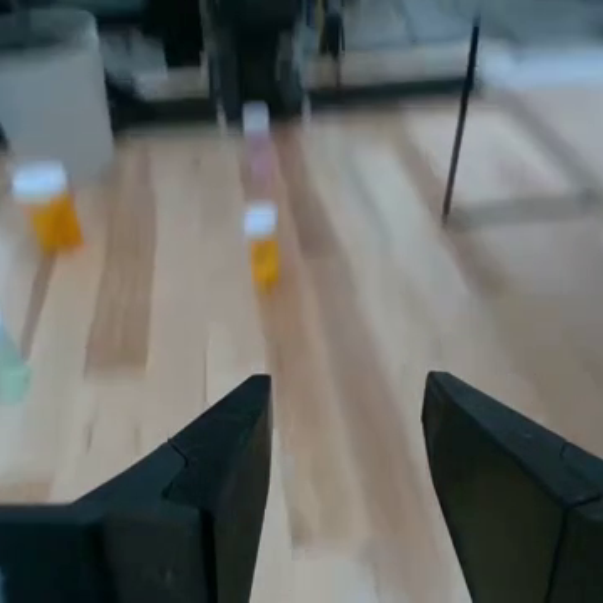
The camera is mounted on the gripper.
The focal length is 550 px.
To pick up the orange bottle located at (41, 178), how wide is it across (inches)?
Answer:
Around 1.5 inches.
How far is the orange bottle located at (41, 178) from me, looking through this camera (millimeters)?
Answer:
Around 473 millimeters.
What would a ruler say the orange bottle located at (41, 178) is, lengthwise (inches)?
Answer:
Around 3.1 inches.
